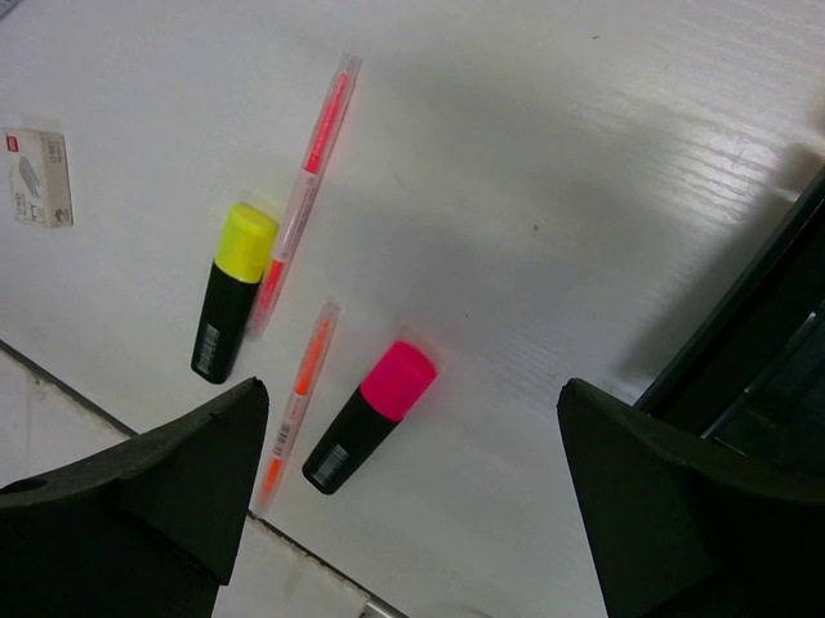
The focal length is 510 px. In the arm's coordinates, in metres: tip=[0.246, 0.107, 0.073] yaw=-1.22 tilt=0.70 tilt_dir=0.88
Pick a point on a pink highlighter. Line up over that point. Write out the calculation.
Pink highlighter: pixel (371, 415)
Spot straight below the gripper: (490, 315)
Error right in the image ≈ -0.054 m
Error up in the image ≈ -0.053 m
Image right, in the arm's axes = (cos(yaw), sin(yaw)) = (cos(-1.22), sin(-1.22)) = (0.344, -0.939)
Image up, in the arm's axes = (-sin(yaw), cos(yaw)) = (0.939, 0.344)
Move = error right × image right + error up × image up = -0.054 × (0.344, -0.939) + (-0.053) × (0.939, 0.344) = (-0.068, 0.032) m
Goal = tip + move = (0.246, 0.107) + (-0.068, 0.032) = (0.178, 0.139) m
Distance to move = √((-0.068)² + 0.032²) = 0.075 m
Lined up to begin with (within 0.02 m)? 0.075 ≥ 0.02, so no
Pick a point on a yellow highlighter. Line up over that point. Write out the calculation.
Yellow highlighter: pixel (232, 294)
Spot straight below the gripper: (490, 315)
Error right in the image ≈ -0.133 m
Error up in the image ≈ 0.002 m
Image right, in the arm's axes = (cos(yaw), sin(yaw)) = (cos(-1.22), sin(-1.22)) = (0.344, -0.939)
Image up, in the arm's axes = (-sin(yaw), cos(yaw)) = (0.939, 0.344)
Move = error right × image right + error up × image up = -0.133 × (0.344, -0.939) + 0.002 × (0.939, 0.344) = (-0.044, 0.126) m
Goal = tip + move = (0.246, 0.107) + (-0.044, 0.126) = (0.202, 0.233) m
Distance to move = √((-0.044)² + 0.126²) = 0.133 m
Lined up to begin with (within 0.02 m)? 0.133 ≥ 0.02, so no
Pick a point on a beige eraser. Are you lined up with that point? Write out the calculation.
Beige eraser: pixel (39, 178)
Spot straight below the gripper: (490, 315)
Error right in the image ≈ -0.266 m
Error up in the image ≈ 0.061 m
Image right, in the arm's axes = (cos(yaw), sin(yaw)) = (cos(-1.22), sin(-1.22)) = (0.344, -0.939)
Image up, in the arm's axes = (-sin(yaw), cos(yaw)) = (0.939, 0.344)
Move = error right × image right + error up × image up = -0.266 × (0.344, -0.939) + 0.061 × (0.939, 0.344) = (-0.034, 0.271) m
Goal = tip + move = (0.246, 0.107) + (-0.034, 0.271) = (0.212, 0.378) m
Distance to move = √((-0.034)² + 0.271²) = 0.273 m
Lined up (within 0.02 m)? 0.273 ≥ 0.02, so no
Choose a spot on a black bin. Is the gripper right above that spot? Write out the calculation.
Black bin: pixel (774, 335)
Spot straight below the gripper: (490, 315)
Error right in the image ≈ 0.100 m
Error up in the image ≈ 0.014 m (measured in the arm's xy plane; from this camera angle, the point appears below the landing spot)
Image right, in the arm's axes = (cos(yaw), sin(yaw)) = (cos(-1.22), sin(-1.22)) = (0.344, -0.939)
Image up, in the arm's axes = (-sin(yaw), cos(yaw)) = (0.939, 0.344)
Move = error right × image right + error up × image up = 0.100 × (0.344, -0.939) + 0.014 × (0.939, 0.344) = (0.048, -0.089) m
Goal = tip + move = (0.246, 0.107) + (0.048, -0.089) = (0.294, 0.018) m
Distance to move = √(0.048² + (-0.089)²) = 0.101 m
Lined up (within 0.02 m)? 0.101 ≥ 0.02, so no
